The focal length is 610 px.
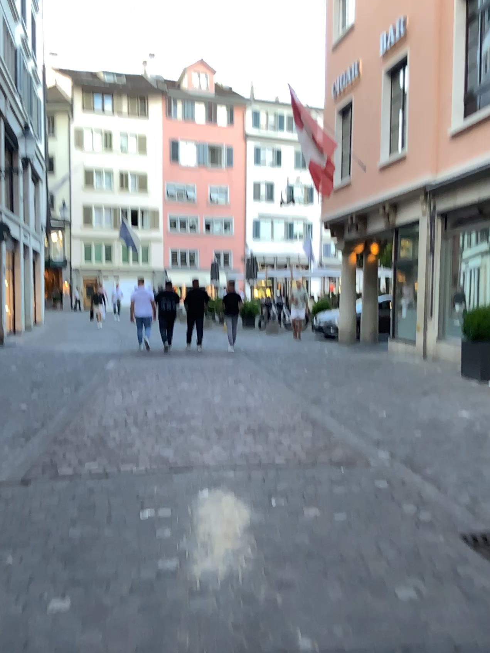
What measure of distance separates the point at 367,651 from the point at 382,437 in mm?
2653

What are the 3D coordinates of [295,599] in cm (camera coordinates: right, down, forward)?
(21, 112, 252)

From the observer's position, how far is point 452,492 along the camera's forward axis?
3.66 m

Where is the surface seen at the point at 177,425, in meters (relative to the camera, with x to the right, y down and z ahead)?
(-0.55, 0.80, 4.93)

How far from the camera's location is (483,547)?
9.75ft

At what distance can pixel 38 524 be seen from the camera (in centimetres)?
318

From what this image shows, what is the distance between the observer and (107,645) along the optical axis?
217 cm

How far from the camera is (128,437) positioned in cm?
465

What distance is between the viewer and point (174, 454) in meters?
4.28

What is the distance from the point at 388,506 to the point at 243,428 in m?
1.61

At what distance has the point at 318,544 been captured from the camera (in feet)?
10.3

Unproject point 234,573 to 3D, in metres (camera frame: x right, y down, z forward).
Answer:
(-0.04, 1.11, 2.75)

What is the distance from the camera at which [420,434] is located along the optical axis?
4.76 metres

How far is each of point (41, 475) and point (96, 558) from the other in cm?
125

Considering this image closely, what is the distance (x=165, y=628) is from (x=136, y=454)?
2.11 metres

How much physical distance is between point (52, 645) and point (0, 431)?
2.92 metres

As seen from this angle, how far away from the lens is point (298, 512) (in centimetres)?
342
